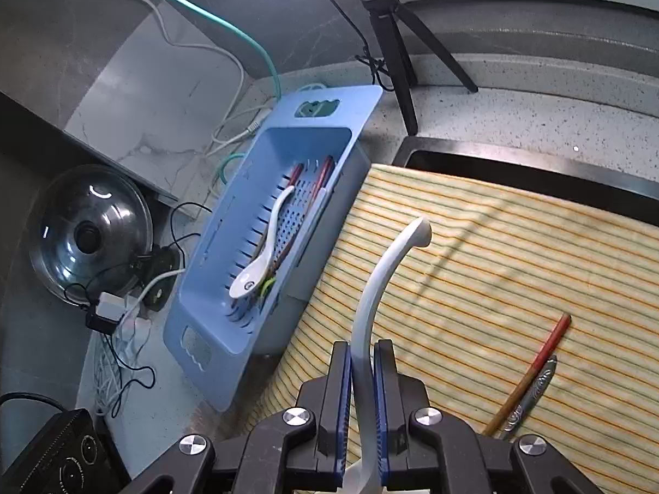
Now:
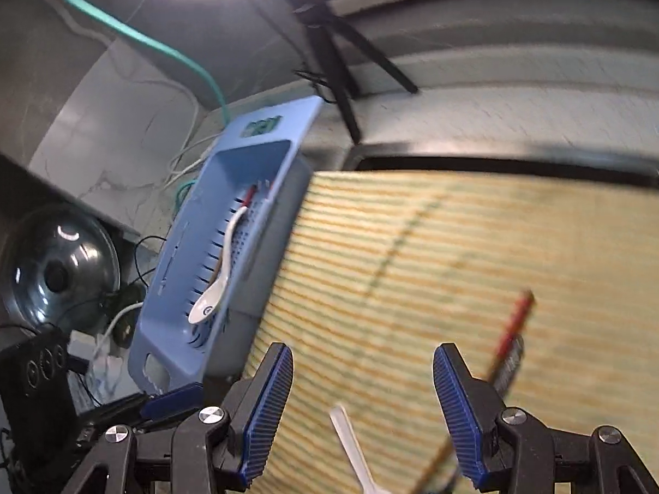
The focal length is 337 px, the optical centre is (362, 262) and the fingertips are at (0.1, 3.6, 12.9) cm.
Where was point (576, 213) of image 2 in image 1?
[619, 245]
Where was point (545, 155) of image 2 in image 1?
[595, 176]
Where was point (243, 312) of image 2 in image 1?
[292, 296]
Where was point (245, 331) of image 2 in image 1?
[291, 314]
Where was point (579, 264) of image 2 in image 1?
[616, 294]
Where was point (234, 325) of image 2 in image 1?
[282, 308]
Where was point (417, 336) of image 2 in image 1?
[462, 340]
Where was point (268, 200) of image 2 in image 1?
[326, 189]
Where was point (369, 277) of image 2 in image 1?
[421, 278]
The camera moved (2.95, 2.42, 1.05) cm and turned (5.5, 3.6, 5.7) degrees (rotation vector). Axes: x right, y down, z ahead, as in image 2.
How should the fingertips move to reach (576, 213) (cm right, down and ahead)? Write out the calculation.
Same point in image 1: (619, 245)
Lens distortion: noticeable, but triangulation still works here
Corrected for the turn = (619, 245) rotated by (-5.5, -3.6, -5.7) degrees = (585, 254)
Disparity in y = 254 − 213 = 41 px
Pixels from centre = 254 − 262 = -8 px
Depth = (focal length × move down − pixels from centre × move ahead) / disparity = (337 × 2.42 − (-8) × 1.05) / 41 = (815.54 − (-8.4)) / 41 = 823.94 / 41 = 20.1 cm
Right of the camera ≈ 15.1 cm
Down from the camera ≈ -3.5 cm
Offset = (right, down, depth) − fingertips = (15.1, -3.5, 20.1) − (0.1, 3.6, 12.9) = (15.0, -7.1, 7.2) cm
Between the fingers? no
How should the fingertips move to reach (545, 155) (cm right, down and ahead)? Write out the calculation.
Same point in image 1: (595, 176)
Lens distortion: too large to triangulate
Depth ≈ 27.4 cm
Right of the camera ≈ 17.3 cm
Down from the camera ≈ -10.2 cm
Offset = (right, down, depth) − fingertips = (17.3, -10.2, 27.4) − (0.1, 3.6, 12.9) = (17.2, -13.8, 14.5) cm
Between the fingers? no
